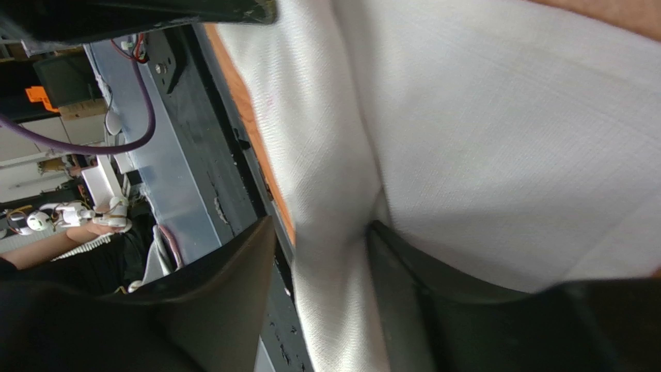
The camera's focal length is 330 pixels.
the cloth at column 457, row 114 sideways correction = Right 0.043 m
